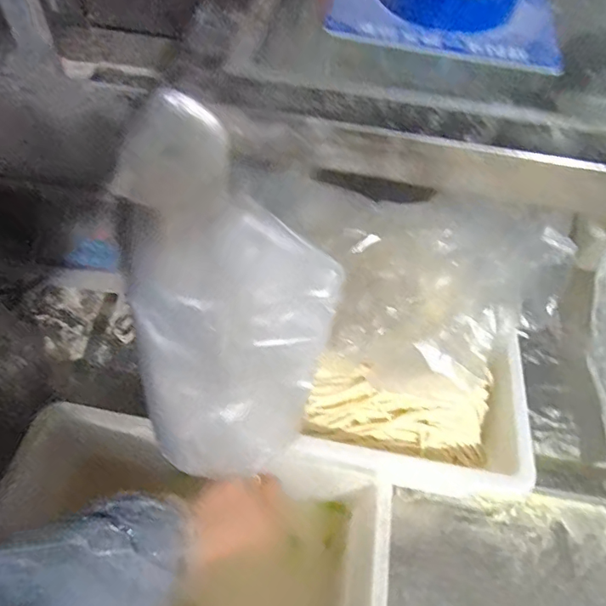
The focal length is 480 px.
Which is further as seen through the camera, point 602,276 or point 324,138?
point 602,276

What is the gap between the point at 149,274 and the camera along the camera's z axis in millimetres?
266

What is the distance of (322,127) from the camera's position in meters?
0.207

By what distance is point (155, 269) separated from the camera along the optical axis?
0.263 metres

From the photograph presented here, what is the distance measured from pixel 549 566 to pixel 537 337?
29.9 cm

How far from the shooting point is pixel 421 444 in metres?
0.466

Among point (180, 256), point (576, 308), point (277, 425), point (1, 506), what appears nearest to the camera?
point (180, 256)

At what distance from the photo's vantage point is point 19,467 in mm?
453

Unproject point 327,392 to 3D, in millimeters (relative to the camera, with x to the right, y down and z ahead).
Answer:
(24, 88, 481)

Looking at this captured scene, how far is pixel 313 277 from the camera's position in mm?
309

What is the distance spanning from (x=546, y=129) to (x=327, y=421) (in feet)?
1.104

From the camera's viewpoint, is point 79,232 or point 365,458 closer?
point 365,458

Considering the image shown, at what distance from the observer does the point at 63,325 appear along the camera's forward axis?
64.5 centimetres

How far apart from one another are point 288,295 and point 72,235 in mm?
444

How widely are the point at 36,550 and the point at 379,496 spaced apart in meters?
0.295

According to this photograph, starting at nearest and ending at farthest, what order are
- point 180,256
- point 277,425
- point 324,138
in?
point 324,138
point 180,256
point 277,425

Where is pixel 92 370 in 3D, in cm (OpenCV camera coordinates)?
(-26.6, 8.5, 60.9)

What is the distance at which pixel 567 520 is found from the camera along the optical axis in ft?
1.812

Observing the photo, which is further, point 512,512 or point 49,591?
point 512,512

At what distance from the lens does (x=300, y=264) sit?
0.975 ft

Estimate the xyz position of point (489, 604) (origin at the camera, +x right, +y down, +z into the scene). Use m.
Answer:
(0.192, 0.311, 0.502)

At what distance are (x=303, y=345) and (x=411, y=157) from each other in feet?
0.550

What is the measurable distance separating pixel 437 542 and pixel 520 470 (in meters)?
0.147
